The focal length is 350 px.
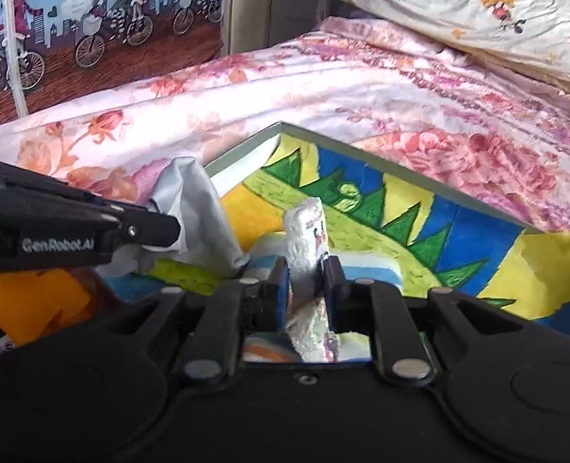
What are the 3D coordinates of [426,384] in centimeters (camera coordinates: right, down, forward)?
(2.4, 2.8, 5.3)

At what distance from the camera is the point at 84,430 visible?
41 mm

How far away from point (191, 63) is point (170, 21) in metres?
0.205

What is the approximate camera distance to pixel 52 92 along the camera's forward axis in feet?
2.233

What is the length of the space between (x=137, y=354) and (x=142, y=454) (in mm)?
23

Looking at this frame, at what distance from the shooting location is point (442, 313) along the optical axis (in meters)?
0.074

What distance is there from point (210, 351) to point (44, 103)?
90.5 cm

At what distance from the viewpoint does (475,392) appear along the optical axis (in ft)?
0.156

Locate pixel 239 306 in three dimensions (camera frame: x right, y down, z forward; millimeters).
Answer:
(-11, 18, 82)

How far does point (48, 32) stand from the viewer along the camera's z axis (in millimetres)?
582

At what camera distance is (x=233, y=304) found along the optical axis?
8.2 centimetres

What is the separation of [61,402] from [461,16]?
110.7cm

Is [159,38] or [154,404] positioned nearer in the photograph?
[154,404]

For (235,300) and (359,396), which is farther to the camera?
(235,300)

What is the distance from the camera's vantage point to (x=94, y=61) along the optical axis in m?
0.752

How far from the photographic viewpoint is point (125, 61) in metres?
0.850

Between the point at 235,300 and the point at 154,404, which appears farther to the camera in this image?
the point at 235,300

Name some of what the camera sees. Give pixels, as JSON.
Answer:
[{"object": "floral bedspread", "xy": [454, 133]}, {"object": "bright towel", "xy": [431, 228]}]
